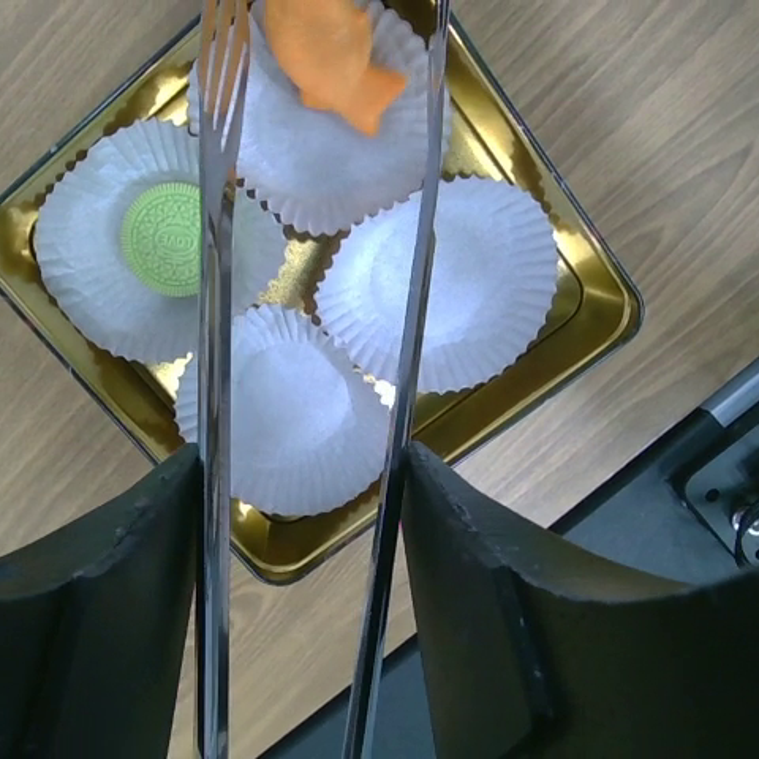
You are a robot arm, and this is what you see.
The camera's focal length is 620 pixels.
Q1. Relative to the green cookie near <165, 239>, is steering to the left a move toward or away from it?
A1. toward

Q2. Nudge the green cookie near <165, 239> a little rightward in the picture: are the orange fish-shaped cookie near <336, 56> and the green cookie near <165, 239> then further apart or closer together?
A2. closer together

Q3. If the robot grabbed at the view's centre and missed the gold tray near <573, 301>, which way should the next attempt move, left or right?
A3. right

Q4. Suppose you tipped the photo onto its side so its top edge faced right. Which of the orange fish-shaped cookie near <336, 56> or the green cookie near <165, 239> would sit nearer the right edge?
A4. the orange fish-shaped cookie

